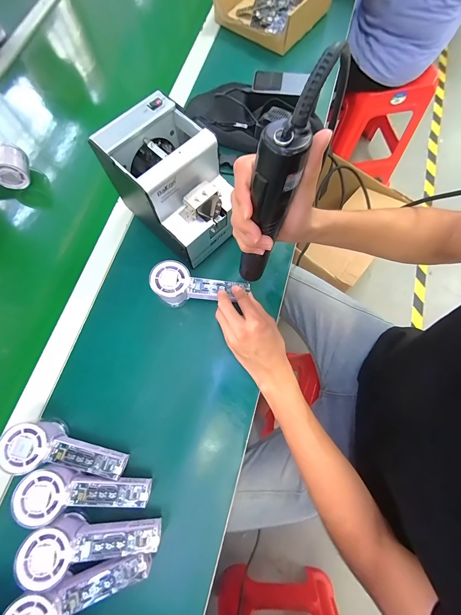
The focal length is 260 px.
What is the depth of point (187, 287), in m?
0.386
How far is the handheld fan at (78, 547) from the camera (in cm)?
31.1
